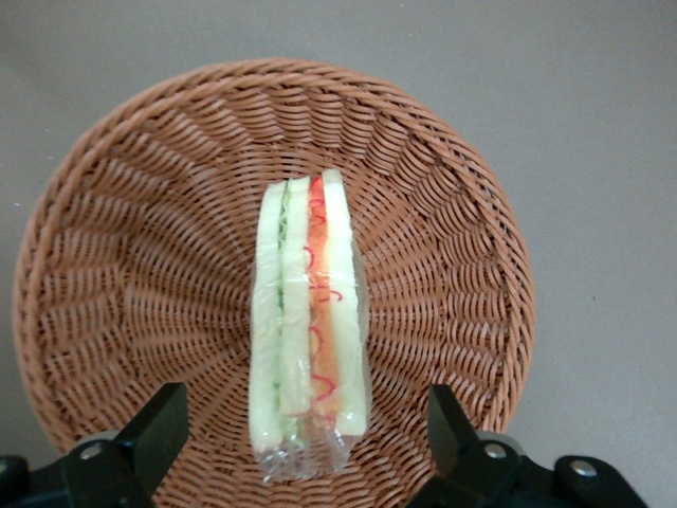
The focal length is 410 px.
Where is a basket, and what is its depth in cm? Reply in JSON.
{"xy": [138, 253], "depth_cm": 26.6}
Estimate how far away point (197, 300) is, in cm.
27.0
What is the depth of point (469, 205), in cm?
23.4
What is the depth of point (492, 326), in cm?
25.0
